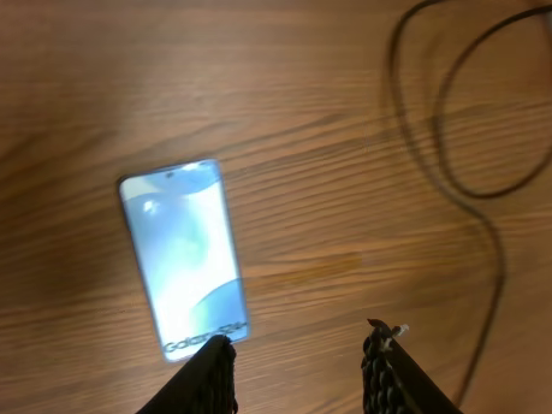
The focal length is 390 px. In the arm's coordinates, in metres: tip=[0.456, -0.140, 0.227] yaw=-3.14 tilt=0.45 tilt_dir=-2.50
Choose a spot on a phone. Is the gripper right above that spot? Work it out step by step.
Phone: at (173, 202)
Going straight down, the gripper lands at: (178, 207)
Offset right in the picture ≈ -0.003 m
Offset up in the picture ≈ 0.004 m
Picture right, in the arm's axes = (cos(yaw), sin(yaw)) = (cos(-3.14), sin(-3.14)) = (-1.000, -0.002)
Picture up, in the arm's axes = (-sin(yaw), cos(yaw)) = (0.002, -1.000)
Move = offset right * picture right + offset up * picture up = -0.003 * (-1.000, -0.002) + 0.004 * (0.002, -1.000) = (0.003, -0.004) m
Goal = tip + move = (0.456, -0.140) + (0.003, -0.004) = (0.459, -0.144) m
Length of the move = sqrt(0.003^2 + (-0.004)^2) = 0.005 m
Lined up (within 0.02 m)? 0.005 < 0.02, so yes
